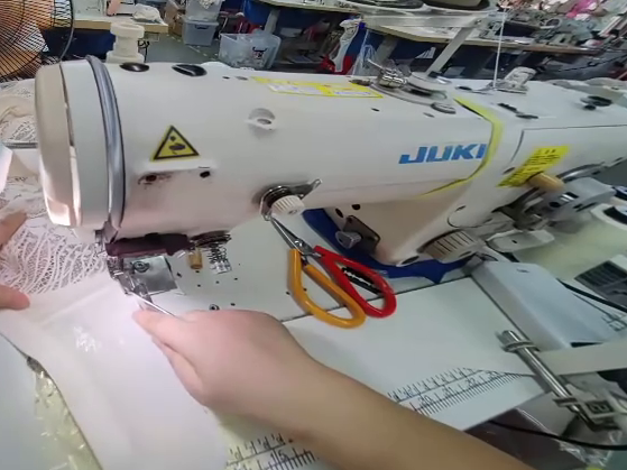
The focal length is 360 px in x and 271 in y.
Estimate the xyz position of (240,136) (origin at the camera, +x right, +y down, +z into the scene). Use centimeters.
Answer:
(-3.1, -5.9, 15.6)

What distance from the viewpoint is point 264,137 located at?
6.45 inches

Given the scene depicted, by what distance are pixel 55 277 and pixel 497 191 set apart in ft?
1.204

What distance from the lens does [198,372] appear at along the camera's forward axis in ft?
0.734

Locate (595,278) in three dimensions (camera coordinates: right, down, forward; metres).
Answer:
(0.316, 0.057, 0.599)

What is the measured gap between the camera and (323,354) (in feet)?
1.121

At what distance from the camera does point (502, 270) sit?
0.481 meters

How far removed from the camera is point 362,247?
16.17 inches

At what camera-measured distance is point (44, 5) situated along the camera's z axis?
467 millimetres

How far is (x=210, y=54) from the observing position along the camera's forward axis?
3.245 m

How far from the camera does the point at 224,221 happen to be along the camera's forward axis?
234mm

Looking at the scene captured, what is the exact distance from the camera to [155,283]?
0.315 metres

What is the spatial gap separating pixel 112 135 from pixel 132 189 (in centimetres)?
3.2

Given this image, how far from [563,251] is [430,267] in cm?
14.7

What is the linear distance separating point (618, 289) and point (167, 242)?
583 mm

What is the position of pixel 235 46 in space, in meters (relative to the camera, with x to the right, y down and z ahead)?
(-0.626, -2.257, 2.901)
